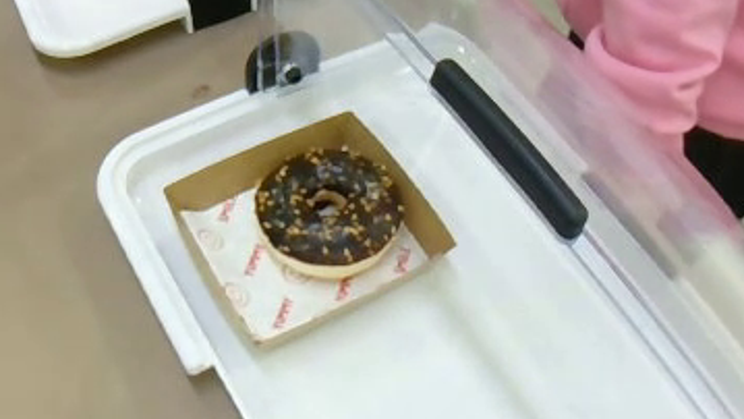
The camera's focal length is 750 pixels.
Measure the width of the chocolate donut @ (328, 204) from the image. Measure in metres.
0.089m
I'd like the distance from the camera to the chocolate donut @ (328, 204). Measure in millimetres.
477mm
